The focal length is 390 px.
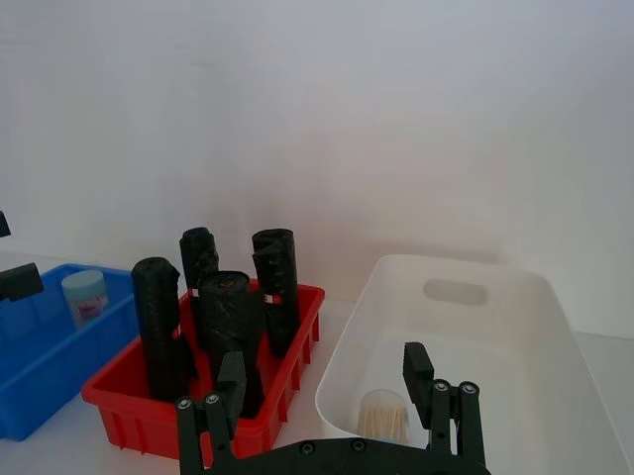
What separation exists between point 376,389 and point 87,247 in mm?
606

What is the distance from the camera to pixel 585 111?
1.422ft

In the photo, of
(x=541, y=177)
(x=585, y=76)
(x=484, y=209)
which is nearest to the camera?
(x=585, y=76)

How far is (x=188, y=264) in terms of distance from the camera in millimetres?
457

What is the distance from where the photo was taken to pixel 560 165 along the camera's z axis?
1.518 ft

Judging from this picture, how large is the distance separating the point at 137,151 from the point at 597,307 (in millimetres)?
712

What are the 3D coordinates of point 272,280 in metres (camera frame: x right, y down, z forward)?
(-0.048, 0.048, 0.442)

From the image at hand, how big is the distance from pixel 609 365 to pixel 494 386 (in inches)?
6.60

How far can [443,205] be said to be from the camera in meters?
0.52

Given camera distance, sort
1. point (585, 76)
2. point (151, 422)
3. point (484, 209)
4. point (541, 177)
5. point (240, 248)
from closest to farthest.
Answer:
point (151, 422)
point (585, 76)
point (541, 177)
point (484, 209)
point (240, 248)

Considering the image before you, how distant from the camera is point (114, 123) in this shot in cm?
61.5

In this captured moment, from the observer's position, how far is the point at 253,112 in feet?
1.80

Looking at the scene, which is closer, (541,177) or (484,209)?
(541,177)

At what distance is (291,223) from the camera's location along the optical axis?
0.60 meters

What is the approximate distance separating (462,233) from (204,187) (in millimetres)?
392

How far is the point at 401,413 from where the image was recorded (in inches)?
15.57

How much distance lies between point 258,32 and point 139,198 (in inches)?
13.40

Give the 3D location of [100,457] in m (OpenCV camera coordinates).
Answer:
(-0.205, 0.209, 0.368)

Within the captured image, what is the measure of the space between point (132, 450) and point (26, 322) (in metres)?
0.28

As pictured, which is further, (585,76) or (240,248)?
(240,248)

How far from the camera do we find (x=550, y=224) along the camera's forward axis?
1.614ft

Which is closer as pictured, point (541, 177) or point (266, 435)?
point (266, 435)

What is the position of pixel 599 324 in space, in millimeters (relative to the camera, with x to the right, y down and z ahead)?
(386, 117, 525)
